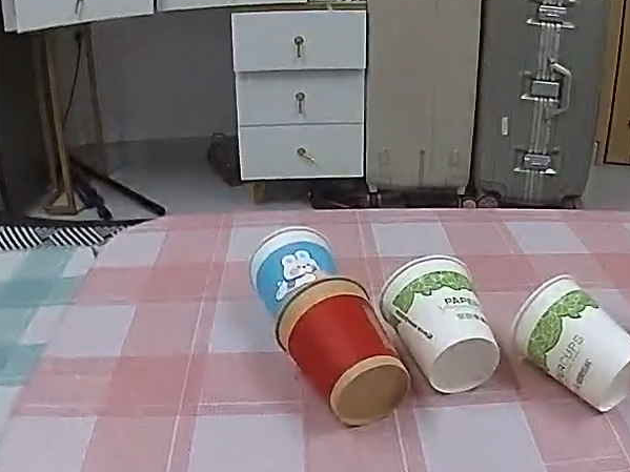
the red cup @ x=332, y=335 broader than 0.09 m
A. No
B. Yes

A.

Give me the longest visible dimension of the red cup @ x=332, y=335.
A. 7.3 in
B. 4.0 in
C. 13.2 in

B.

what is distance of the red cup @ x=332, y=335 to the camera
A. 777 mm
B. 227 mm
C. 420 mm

C.

